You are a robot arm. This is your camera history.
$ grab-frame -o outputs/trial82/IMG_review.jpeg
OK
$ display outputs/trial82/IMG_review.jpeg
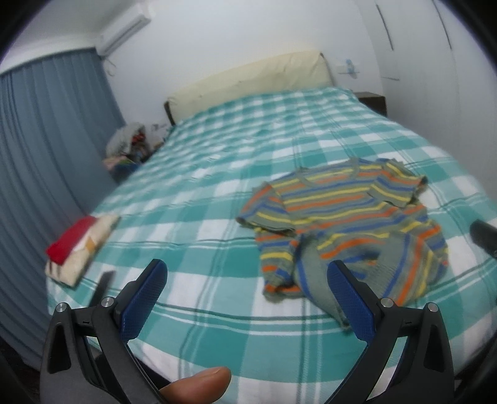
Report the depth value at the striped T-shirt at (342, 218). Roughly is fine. Around 13 inches.
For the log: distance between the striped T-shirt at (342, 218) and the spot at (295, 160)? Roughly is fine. Around 12 inches.
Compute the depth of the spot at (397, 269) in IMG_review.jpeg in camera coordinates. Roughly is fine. Around 8 inches.
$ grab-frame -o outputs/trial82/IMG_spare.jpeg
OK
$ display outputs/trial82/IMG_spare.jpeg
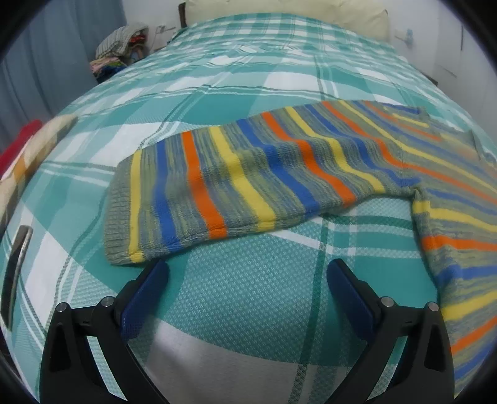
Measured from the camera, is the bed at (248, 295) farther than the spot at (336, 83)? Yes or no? No.
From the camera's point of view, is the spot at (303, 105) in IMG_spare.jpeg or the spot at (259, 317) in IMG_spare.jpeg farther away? The spot at (303, 105) in IMG_spare.jpeg.
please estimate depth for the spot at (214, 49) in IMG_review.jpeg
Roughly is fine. Around 57 inches.
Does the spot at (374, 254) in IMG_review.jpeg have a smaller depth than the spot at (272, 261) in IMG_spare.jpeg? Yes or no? No.
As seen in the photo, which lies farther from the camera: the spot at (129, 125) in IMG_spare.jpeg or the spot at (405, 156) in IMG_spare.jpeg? The spot at (129, 125) in IMG_spare.jpeg.
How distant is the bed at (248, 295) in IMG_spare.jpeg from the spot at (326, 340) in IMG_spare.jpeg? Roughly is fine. Around 2 inches.
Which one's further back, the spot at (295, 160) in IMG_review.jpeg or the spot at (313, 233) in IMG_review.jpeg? The spot at (295, 160) in IMG_review.jpeg.
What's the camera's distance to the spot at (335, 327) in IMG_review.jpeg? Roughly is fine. Around 8 inches.
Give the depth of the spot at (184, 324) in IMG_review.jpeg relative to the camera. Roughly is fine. Around 10 inches.
